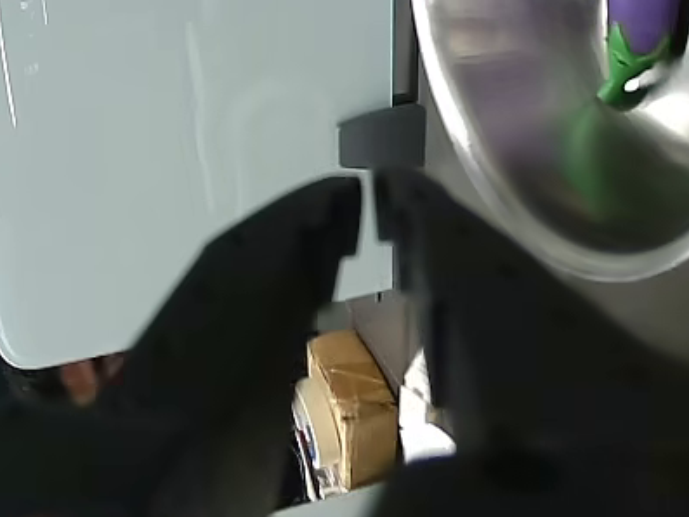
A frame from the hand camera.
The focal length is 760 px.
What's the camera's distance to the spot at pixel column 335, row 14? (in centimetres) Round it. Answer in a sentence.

In camera coordinates, the spot at pixel column 335, row 14 has a depth of 54 centimetres.

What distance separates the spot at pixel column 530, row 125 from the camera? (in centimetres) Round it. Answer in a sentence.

The distance from the camera to the spot at pixel column 530, row 125 is 32 centimetres.

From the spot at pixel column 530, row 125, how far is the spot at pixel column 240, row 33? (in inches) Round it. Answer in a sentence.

The distance of the spot at pixel column 530, row 125 from the spot at pixel column 240, row 33 is about 11 inches.

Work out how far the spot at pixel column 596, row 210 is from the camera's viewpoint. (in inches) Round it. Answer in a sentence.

Looking through the camera, the spot at pixel column 596, row 210 is about 11 inches away.

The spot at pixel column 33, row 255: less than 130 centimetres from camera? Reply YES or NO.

YES.

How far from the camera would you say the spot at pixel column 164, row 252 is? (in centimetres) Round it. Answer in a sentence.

Along the camera's viewing axis, the spot at pixel column 164, row 252 is 59 centimetres out.

